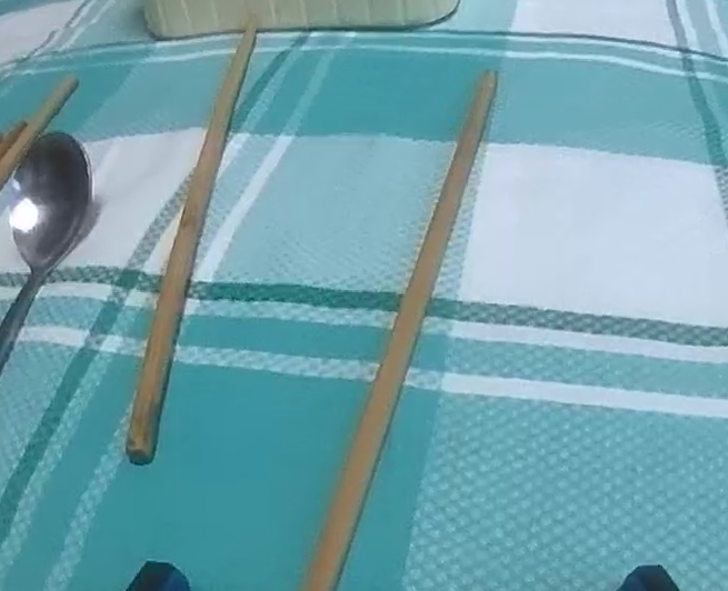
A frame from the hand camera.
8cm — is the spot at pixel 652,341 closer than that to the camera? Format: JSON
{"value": false}
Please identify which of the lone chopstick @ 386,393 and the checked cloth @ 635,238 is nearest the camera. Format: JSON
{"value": "lone chopstick"}
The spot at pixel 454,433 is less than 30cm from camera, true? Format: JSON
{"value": true}
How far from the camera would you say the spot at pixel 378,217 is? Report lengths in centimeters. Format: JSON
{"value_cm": 19.5}
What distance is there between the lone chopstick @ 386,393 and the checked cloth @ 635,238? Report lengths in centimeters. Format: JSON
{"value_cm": 8.6}
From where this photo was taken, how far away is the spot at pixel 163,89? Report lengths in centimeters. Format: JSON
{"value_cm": 27.5}
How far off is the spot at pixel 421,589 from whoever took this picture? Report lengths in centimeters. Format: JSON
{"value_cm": 11.6}
